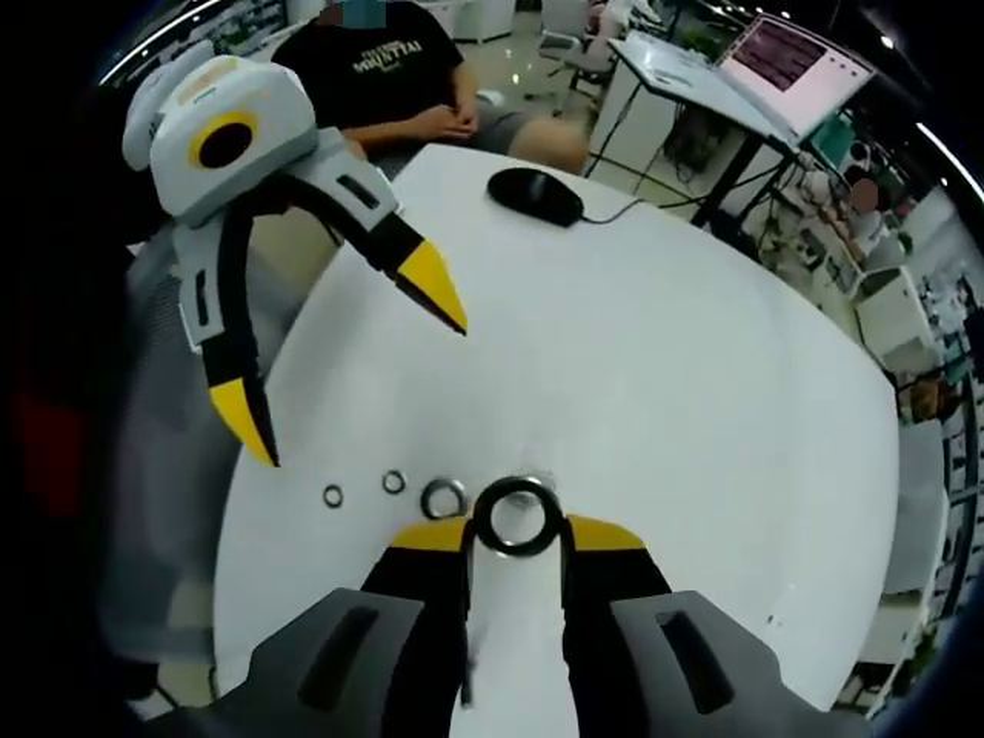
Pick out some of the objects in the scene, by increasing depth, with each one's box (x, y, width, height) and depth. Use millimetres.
1. white desk: [215, 146, 683, 561], 276 mm
2. black computer mouse: [487, 168, 97, 60], 310 mm

